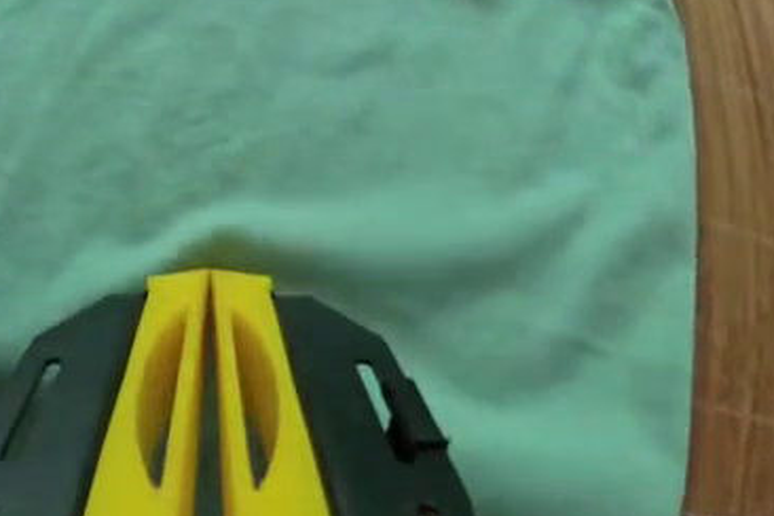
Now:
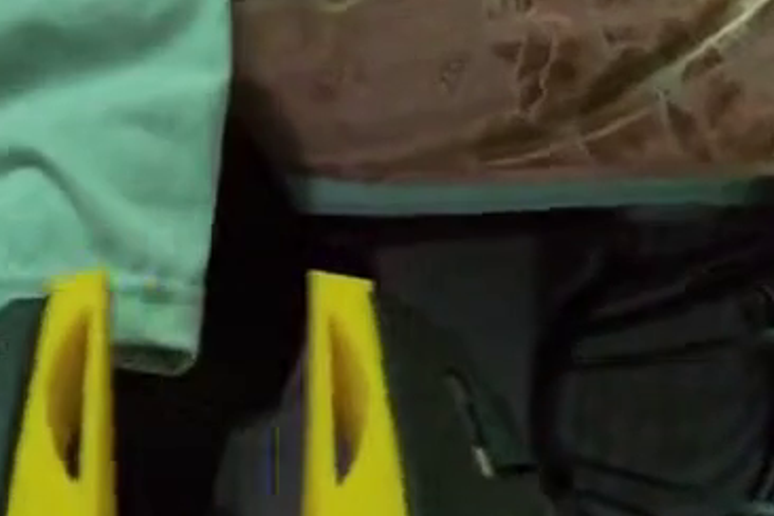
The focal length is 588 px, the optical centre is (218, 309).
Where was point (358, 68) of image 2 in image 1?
out of view
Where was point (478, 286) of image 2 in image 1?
out of view
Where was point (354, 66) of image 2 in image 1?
out of view
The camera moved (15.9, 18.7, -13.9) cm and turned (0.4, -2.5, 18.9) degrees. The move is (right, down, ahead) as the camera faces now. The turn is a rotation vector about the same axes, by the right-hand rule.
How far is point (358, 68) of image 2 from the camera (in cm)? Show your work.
In image 1: out of view, so can't triangulate
Depth: about 29.8 cm
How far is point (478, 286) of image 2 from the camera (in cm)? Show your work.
In image 1: out of view, so can't triangulate
Depth: about 78.9 cm
